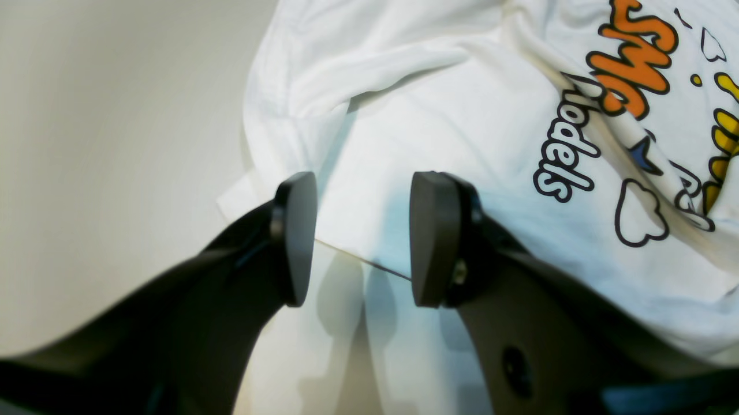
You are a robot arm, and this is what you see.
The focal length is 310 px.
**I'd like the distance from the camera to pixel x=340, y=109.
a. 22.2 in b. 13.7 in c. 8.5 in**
c.

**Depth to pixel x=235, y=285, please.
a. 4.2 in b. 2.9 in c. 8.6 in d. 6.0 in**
b.

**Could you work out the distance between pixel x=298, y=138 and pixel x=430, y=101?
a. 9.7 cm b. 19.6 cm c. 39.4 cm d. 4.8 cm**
a.

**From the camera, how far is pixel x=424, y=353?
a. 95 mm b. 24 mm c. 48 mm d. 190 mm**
d.

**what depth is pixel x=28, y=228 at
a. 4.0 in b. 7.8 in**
b.

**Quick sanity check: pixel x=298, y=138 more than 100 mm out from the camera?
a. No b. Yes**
b.

